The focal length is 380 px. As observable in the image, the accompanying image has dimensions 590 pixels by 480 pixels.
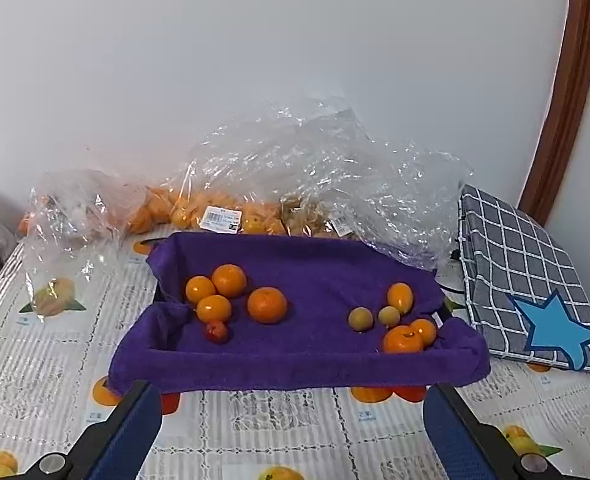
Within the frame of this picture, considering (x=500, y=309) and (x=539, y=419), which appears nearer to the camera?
(x=539, y=419)

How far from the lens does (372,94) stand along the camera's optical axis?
59.4 centimetres

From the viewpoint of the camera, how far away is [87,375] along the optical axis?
304 millimetres

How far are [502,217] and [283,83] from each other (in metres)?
0.421

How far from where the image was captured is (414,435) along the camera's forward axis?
29.8 cm

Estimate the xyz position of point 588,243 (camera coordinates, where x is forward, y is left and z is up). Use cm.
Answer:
(57.7, -57.5, 1.3)

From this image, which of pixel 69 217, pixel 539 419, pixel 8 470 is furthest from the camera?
pixel 69 217

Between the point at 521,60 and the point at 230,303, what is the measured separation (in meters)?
0.686

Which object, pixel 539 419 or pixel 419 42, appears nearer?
pixel 539 419

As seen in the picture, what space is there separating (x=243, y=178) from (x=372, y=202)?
19.5cm

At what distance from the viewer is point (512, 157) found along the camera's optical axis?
0.686m

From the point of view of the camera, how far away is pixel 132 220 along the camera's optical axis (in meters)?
0.494

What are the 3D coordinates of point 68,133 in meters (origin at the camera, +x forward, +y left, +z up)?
(0.539, 0.378, 0.190)

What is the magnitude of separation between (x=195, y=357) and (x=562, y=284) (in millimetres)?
552

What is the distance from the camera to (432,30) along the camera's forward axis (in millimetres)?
543

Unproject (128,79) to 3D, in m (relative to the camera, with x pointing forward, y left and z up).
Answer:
(0.517, 0.258, 0.260)

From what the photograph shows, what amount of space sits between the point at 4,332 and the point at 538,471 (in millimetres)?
467

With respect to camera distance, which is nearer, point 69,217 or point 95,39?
point 69,217

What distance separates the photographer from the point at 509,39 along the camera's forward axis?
55.5cm

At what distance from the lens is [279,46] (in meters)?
0.534

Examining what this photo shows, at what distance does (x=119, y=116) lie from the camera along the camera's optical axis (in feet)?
1.785

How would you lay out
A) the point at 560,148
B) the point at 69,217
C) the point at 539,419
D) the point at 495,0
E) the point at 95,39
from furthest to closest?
the point at 560,148, the point at 495,0, the point at 95,39, the point at 69,217, the point at 539,419

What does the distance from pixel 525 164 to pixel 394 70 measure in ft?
1.216
